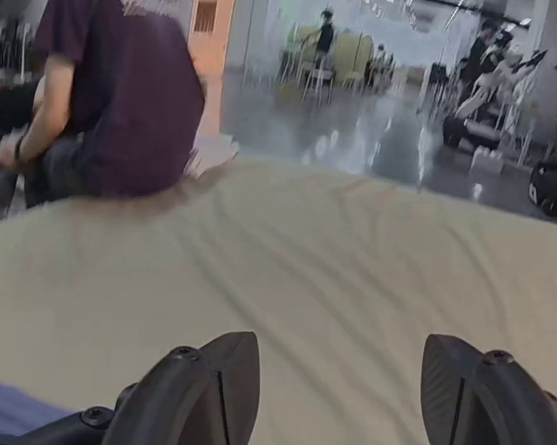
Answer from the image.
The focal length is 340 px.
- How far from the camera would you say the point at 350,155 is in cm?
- ~302 cm
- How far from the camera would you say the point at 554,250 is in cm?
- ~68 cm
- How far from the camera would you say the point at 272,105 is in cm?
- ~463 cm
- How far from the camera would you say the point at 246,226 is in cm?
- ~67 cm
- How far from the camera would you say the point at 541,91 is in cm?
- ~410 cm
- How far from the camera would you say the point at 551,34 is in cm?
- ~373 cm
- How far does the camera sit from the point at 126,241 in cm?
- ~59 cm
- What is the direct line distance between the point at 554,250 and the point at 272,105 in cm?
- ~438 cm
